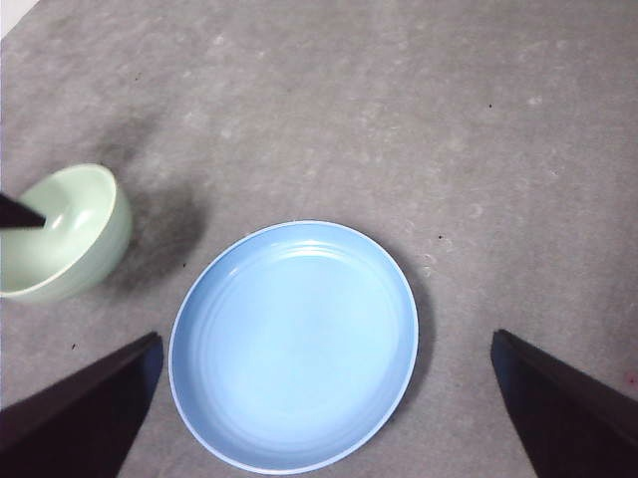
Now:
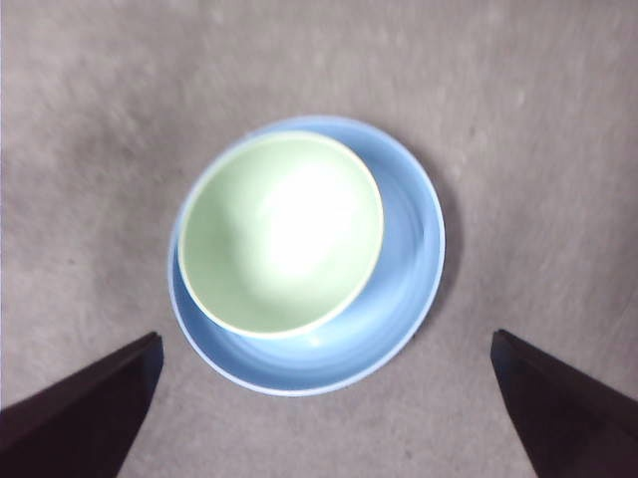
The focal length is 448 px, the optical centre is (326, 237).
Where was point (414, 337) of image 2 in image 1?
[392, 420]
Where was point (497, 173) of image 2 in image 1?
[462, 273]
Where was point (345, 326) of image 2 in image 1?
[330, 409]
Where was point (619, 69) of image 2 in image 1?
[557, 191]
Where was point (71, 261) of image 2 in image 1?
[74, 344]
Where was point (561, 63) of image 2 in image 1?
[510, 184]
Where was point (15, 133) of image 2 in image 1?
hidden
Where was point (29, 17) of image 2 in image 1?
[54, 124]
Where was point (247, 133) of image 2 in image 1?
[247, 232]
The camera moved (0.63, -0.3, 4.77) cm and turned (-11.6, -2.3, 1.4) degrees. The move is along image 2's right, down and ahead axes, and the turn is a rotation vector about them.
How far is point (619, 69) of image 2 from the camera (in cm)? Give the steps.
Match in image 1: (557, 191)
Lens distortion: small
Corrected for the turn = (557, 191) rotated by (11.6, 2.3, -1.4) degrees = (589, 88)
Parallax in x = 589 − 619 = -30 px
Pixels from centre = 589 − 326 = 263 px
Depth = (focal length × move right − pixels from centre × move ahead) ÷ parallax = (448 × 0.63 − 263 × 4.77) ÷ (-30) = (282.24 − 1254.51) ÷ (-30) = -972.27 ÷ (-30) = 32.4 cm
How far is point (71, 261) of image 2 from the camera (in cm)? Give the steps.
Match in image 1: (74, 344)
Lens distortion: small
Corrected for the turn = (74, 344) rotated by (11.6, 2.3, -1.4) degrees = (105, 256)
Parallax in x = 105 − 71 = 34 px
Pixels from centre = 105 − 326 = -221 px
Depth = (focal length × move right − pixels from centre × move ahead) ÷ parallax = (448 × 0.63 − (-221) × 4.77) ÷ 34 = (282.24 − (-1054.17)) ÷ 34 = 1336.41 ÷ 34 = 39.3 cm
